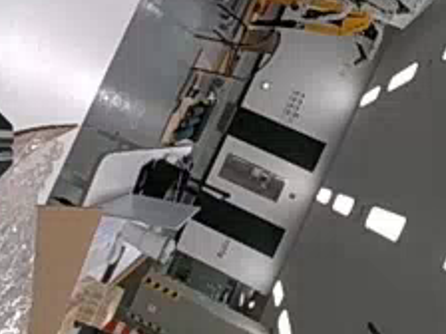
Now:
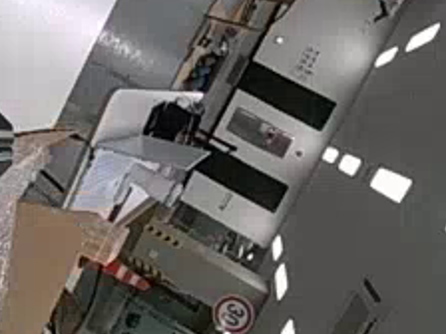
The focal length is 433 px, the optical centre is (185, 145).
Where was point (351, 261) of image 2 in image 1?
[353, 304]
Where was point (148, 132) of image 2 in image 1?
[138, 190]
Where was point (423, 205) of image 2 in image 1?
[418, 244]
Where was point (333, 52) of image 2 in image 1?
[318, 95]
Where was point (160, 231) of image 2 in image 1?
[158, 283]
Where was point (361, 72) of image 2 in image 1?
[347, 112]
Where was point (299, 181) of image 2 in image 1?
[295, 224]
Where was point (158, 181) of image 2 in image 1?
[150, 239]
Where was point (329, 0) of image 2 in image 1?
[310, 46]
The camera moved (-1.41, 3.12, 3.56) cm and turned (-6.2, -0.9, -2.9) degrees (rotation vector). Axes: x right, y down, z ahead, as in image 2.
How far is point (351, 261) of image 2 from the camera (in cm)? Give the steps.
In image 1: (353, 304)
Lens distortion: small
Corrected for the turn = (353, 304) rotated by (6.2, 0.9, 2.9) degrees = (348, 262)
Disparity in x = 348 - 351 = -3 px, too small to triangulate
Depth by eye ≈ 498.8 cm
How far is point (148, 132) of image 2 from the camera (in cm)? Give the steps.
In image 1: (138, 190)
Lens distortion: small
Corrected for the turn = (138, 190) rotated by (6.2, 0.9, 2.9) degrees = (144, 141)
Disparity in y = 141 - 132 = 9 px, too small to triangulate
Depth by eye ≈ 149.0 cm
